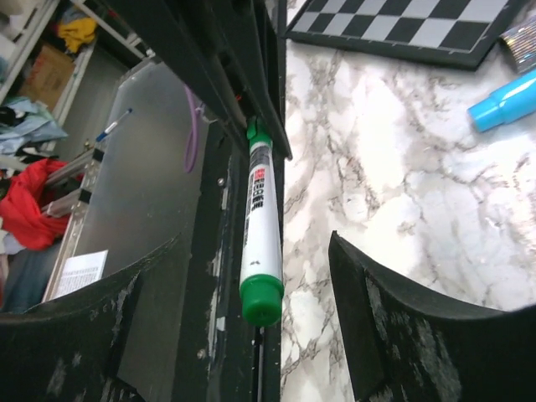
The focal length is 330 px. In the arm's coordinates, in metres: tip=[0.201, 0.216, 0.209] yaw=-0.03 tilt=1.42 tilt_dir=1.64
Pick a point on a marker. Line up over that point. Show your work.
Marker: at (261, 274)
Spot straight below the gripper: (387, 315)
Gap right in the image: about 0.039 m (as if seen from straight overhead; perspective puts the point's pixel left of the landing spot)
Gap up in the image: about -0.034 m (as if seen from straight overhead; perspective puts the point's pixel above the landing spot)
Image right, in the arm's axes = (cos(yaw), sin(yaw)) = (cos(-0.03), sin(-0.03)) = (1.000, -0.030)
Image up, in the arm's axes = (-sin(yaw), cos(yaw)) = (0.030, 1.000)
Move = gap right * image right + gap up * image up = 0.039 * (1.000, -0.030) + (-0.034) * (0.030, 1.000) = (0.038, -0.035) m
Target = tip + move = (0.201, 0.216) + (0.038, -0.035) = (0.239, 0.181) m
Distance to move = sqrt(0.038^2 + (-0.035)^2) = 0.052 m
Lined up to begin with (within 0.02 m)? 0.052 >= 0.02, so no
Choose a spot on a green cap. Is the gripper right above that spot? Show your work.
Green cap: at (261, 291)
Spot straight below the gripper: (387, 315)
Gap right in the image: about 0.039 m (as if seen from straight overhead; perspective puts the point's pixel left of the landing spot)
Gap up in the image: about -0.038 m (as if seen from straight overhead; perspective puts the point's pixel above the landing spot)
Image right, in the arm's axes = (cos(yaw), sin(yaw)) = (cos(-0.03), sin(-0.03)) = (1.000, -0.030)
Image up, in the arm's axes = (-sin(yaw), cos(yaw)) = (0.030, 1.000)
Move = gap right * image right + gap up * image up = 0.039 * (1.000, -0.030) + (-0.038) * (0.030, 1.000) = (0.038, -0.039) m
Target = tip + move = (0.201, 0.216) + (0.038, -0.039) = (0.239, 0.177) m
Distance to move = sqrt(0.038^2 + (-0.039)^2) = 0.054 m
Lined up (within 0.02 m)? 0.054 >= 0.02, so no
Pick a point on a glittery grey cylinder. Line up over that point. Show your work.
Glittery grey cylinder: at (520, 38)
Spot straight below the gripper: (387, 315)
Gap right in the image: about 0.169 m
Gap up in the image: about 0.205 m
Image right, in the arm's axes = (cos(yaw), sin(yaw)) = (cos(-0.03), sin(-0.03)) = (1.000, -0.030)
Image up, in the arm's axes = (-sin(yaw), cos(yaw)) = (0.030, 1.000)
Move = gap right * image right + gap up * image up = 0.169 * (1.000, -0.030) + 0.205 * (0.030, 1.000) = (0.175, 0.200) m
Target = tip + move = (0.201, 0.216) + (0.175, 0.200) = (0.376, 0.416) m
Distance to move = sqrt(0.175^2 + 0.200^2) = 0.266 m
Lined up to begin with (within 0.02 m)? 0.266 >= 0.02, so no
